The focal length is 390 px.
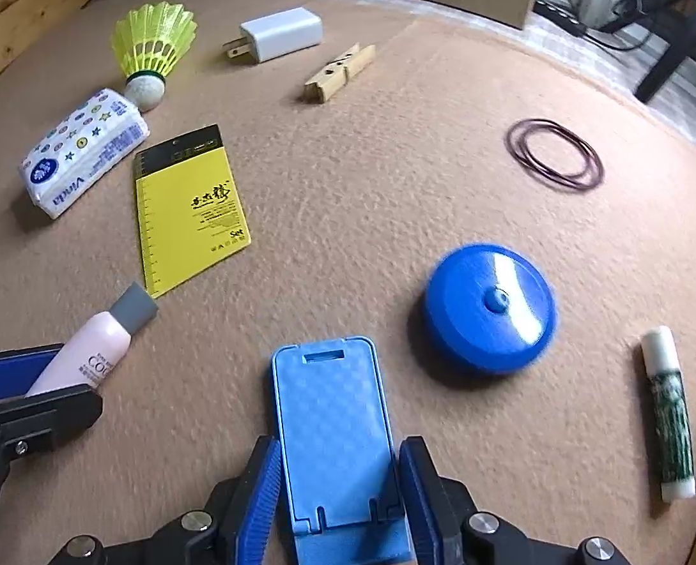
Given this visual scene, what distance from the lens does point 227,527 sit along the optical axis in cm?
7.0

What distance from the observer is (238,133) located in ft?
0.65

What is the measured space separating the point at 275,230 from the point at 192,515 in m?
0.12

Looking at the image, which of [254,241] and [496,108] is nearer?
[254,241]

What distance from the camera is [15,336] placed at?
14.7 cm

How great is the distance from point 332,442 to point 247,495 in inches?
1.55

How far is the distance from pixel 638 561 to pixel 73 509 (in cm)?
23.1

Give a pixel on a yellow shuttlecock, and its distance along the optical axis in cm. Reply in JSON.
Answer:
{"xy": [155, 47], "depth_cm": 20.5}

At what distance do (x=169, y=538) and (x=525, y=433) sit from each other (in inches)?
4.63

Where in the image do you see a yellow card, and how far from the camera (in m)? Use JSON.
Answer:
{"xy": [187, 210], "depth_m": 0.172}

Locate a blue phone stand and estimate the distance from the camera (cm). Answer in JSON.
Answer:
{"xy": [331, 408], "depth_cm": 12.3}

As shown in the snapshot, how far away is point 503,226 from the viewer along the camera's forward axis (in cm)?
16.4

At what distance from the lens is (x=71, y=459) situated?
120 mm

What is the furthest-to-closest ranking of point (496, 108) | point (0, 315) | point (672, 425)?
point (496, 108) → point (0, 315) → point (672, 425)

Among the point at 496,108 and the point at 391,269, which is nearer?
the point at 391,269

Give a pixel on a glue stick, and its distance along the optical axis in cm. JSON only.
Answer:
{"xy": [670, 414], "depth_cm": 11.0}

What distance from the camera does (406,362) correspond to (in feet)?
0.45

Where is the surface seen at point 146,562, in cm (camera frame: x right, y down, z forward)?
(-3.9, 5.2, 5.4)

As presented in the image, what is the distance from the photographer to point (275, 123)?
0.654ft

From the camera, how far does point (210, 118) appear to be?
0.21 m

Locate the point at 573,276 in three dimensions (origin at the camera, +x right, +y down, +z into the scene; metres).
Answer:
(0.098, -0.006, 0.152)

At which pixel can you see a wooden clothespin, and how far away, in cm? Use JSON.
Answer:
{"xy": [340, 73], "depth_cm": 20.5}

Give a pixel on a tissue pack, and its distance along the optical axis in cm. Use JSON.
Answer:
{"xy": [82, 149], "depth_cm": 17.0}
